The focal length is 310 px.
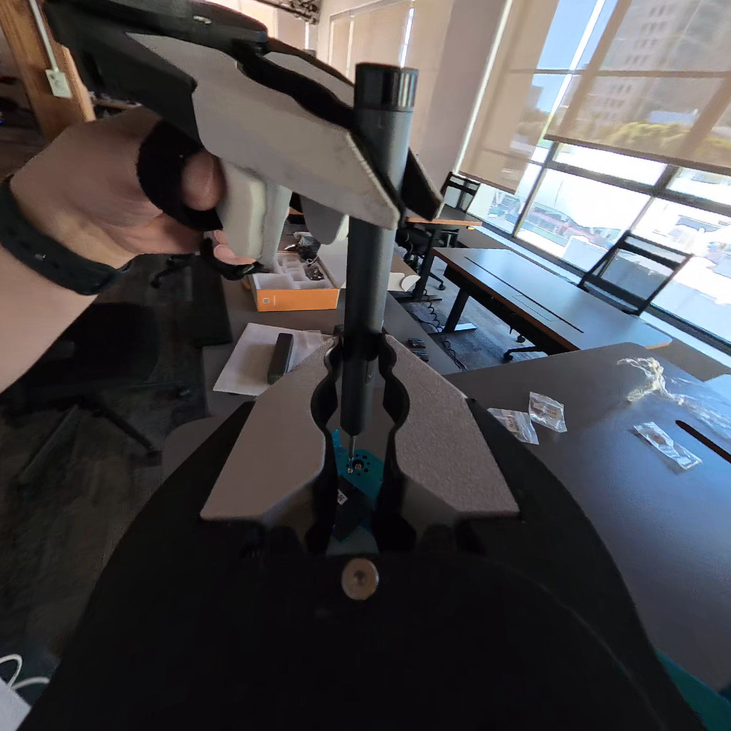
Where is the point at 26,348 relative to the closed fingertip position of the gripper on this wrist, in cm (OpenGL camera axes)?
(-21.0, -0.3, -3.8)

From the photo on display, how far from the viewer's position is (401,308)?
127.8 centimetres

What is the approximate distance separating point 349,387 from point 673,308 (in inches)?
152.06

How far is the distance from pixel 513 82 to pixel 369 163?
510.8 centimetres

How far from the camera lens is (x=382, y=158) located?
0.086 meters

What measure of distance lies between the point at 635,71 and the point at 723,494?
13.663 ft

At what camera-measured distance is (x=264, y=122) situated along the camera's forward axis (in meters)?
0.082

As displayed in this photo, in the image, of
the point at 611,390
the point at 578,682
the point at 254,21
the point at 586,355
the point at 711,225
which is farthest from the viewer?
the point at 711,225

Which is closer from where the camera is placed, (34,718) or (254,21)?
(34,718)

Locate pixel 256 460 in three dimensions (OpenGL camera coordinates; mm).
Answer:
(-27, -23, -75)

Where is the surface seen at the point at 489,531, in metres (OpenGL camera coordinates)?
(0.025, -0.033, -0.061)

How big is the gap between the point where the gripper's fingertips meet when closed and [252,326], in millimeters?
909

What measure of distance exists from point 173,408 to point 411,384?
1.712 meters

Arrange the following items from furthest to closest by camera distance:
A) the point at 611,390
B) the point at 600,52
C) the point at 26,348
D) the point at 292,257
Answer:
the point at 600,52 > the point at 292,257 > the point at 611,390 > the point at 26,348

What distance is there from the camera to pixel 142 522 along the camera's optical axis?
62 millimetres

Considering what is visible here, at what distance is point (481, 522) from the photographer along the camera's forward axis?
6.2 cm

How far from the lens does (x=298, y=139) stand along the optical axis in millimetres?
82

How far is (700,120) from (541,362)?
12.019 feet

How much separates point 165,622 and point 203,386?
178.6 centimetres

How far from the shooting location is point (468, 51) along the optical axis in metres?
3.894

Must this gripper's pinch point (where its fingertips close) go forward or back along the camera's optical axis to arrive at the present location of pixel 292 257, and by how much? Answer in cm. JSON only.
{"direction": "forward", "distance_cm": 114.6}

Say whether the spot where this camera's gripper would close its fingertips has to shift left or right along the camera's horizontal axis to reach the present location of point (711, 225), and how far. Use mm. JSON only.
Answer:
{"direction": "right", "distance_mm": 2816}

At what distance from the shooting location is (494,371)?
42.1cm

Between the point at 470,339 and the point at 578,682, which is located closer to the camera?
the point at 578,682

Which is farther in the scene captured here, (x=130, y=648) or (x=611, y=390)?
(x=611, y=390)

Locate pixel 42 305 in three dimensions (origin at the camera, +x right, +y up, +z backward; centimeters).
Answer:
(-19.1, 3.5, -18.1)

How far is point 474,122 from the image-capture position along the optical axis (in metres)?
4.100
